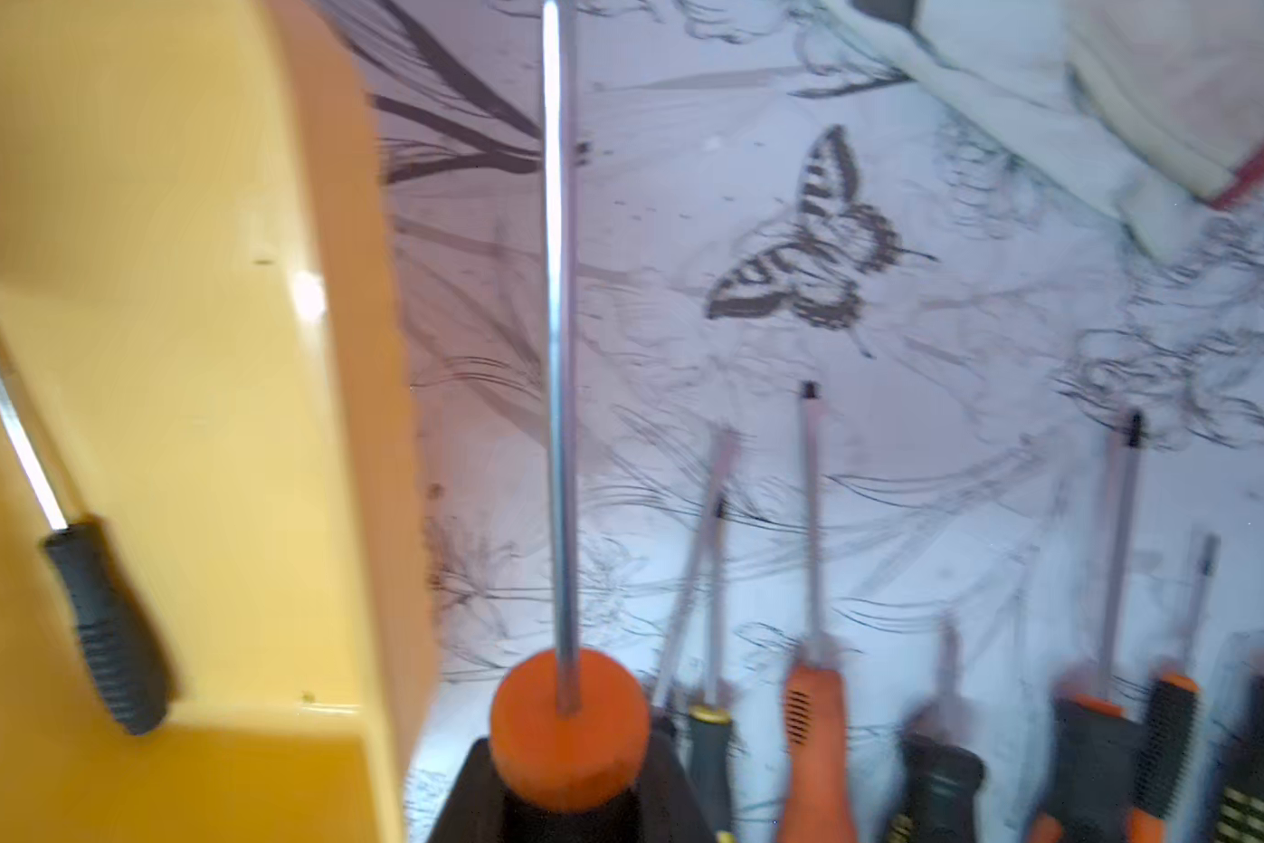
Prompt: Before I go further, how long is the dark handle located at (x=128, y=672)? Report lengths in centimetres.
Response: 7.4 centimeters.

